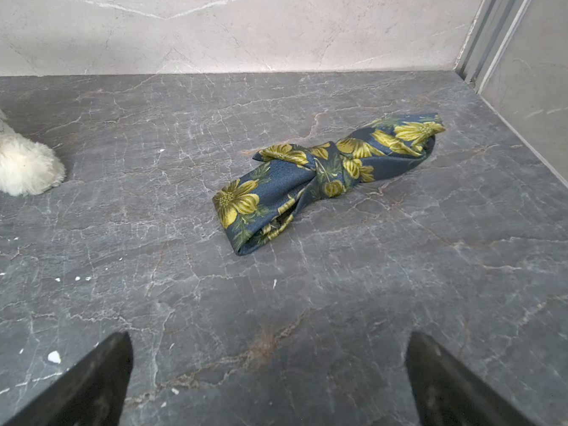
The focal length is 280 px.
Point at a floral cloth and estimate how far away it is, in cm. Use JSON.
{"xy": [301, 176], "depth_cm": 21.4}
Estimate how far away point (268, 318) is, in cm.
17.6
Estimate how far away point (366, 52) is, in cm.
41.8
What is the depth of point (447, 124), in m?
0.307
